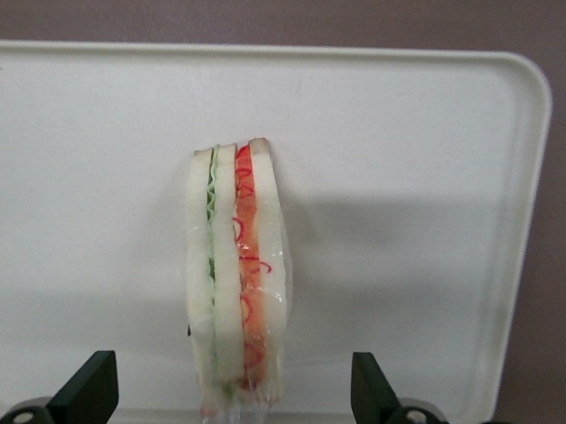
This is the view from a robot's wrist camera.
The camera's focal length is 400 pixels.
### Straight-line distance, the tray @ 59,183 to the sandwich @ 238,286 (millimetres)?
Approx. 147 mm

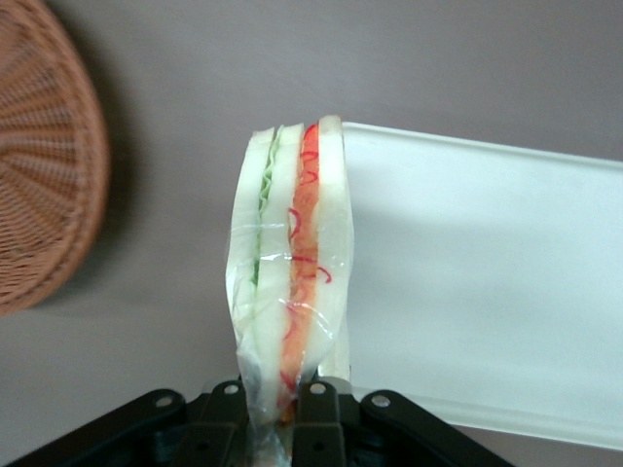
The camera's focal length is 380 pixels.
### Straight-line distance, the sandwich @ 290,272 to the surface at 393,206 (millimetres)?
Approx. 201 mm

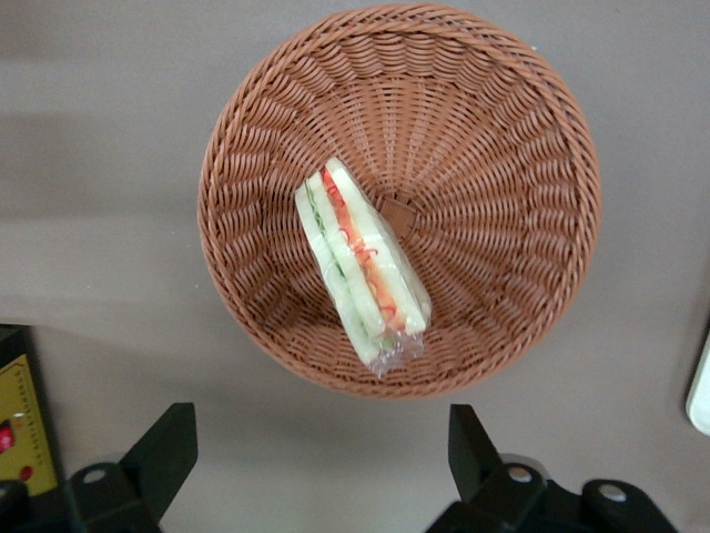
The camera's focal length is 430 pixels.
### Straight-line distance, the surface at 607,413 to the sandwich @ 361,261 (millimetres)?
Approx. 321 mm

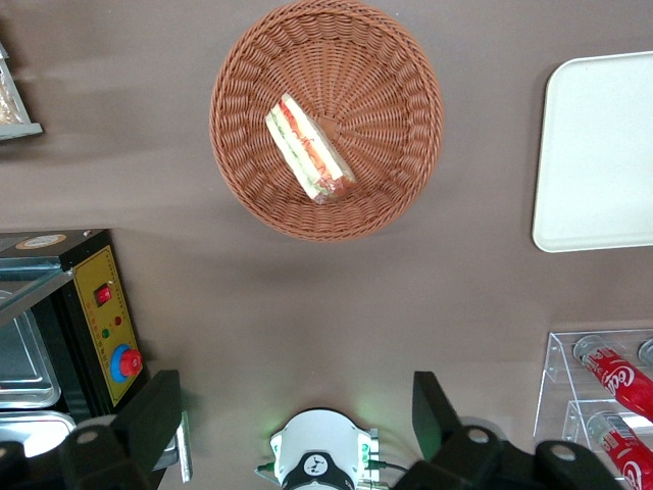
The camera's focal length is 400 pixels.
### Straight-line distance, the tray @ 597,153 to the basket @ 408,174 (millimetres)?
Approx. 270 mm

